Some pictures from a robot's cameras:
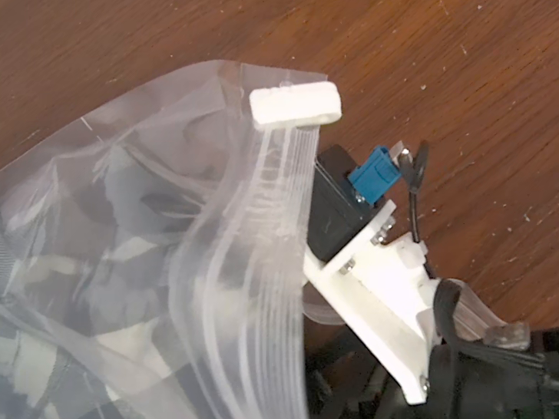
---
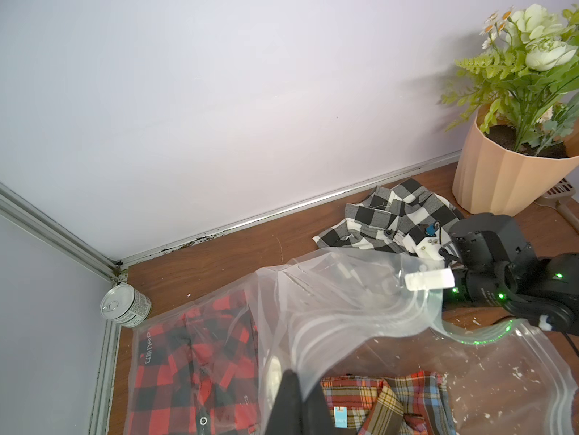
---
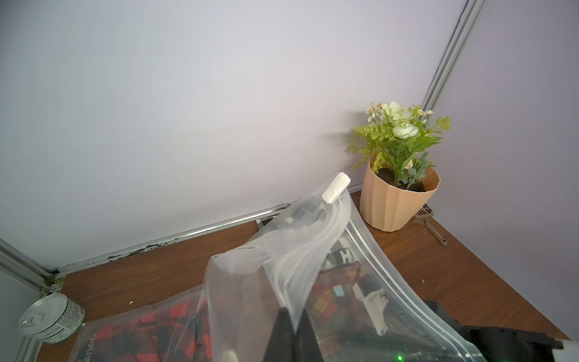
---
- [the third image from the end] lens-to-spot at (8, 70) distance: 35.1 cm
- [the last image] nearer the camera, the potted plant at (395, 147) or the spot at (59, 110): the spot at (59, 110)
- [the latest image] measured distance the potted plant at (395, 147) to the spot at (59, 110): 68.7 cm
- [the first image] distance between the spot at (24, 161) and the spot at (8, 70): 6.1 cm
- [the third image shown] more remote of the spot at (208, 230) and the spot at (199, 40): the spot at (208, 230)
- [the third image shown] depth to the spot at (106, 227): 51.2 cm
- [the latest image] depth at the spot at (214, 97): 43.8 cm
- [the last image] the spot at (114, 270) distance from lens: 52.9 cm
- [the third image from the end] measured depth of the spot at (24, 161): 33.2 cm
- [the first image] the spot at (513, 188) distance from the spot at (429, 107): 6.9 cm
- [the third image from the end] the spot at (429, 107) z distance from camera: 31.7 cm
